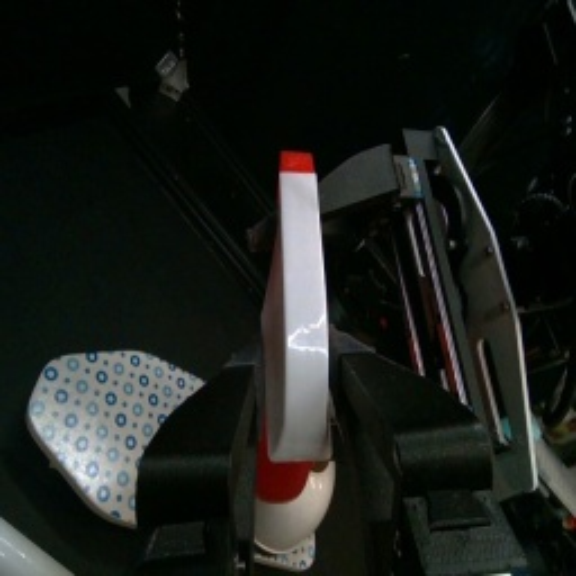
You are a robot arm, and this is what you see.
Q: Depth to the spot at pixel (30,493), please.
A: ~249 millimeters.
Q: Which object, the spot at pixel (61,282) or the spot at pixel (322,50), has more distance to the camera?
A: The spot at pixel (322,50).
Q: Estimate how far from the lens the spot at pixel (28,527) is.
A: ~241 millimeters.
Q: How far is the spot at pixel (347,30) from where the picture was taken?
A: ~534 millimeters.
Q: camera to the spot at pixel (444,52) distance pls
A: ~510 millimeters.
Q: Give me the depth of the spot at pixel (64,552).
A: ~247 millimeters.
